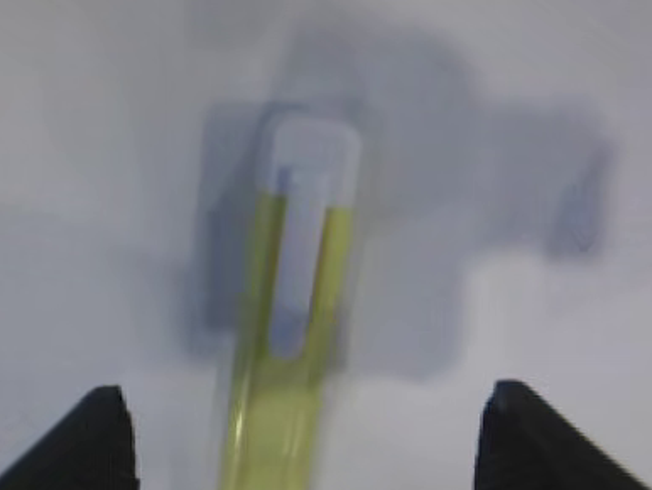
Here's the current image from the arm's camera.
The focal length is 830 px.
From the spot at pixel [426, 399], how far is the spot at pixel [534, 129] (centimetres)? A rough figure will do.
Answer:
5
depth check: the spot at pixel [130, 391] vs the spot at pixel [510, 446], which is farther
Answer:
spot at pixel [130, 391]
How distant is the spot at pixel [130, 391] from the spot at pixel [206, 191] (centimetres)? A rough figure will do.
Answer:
4
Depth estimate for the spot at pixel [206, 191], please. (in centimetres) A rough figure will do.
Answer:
13
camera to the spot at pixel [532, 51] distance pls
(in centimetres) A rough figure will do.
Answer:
13
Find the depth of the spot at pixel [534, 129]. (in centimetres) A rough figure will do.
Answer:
13
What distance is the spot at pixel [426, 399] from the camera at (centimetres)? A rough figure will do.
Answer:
14
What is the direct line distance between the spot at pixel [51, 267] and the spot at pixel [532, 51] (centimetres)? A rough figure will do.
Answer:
8
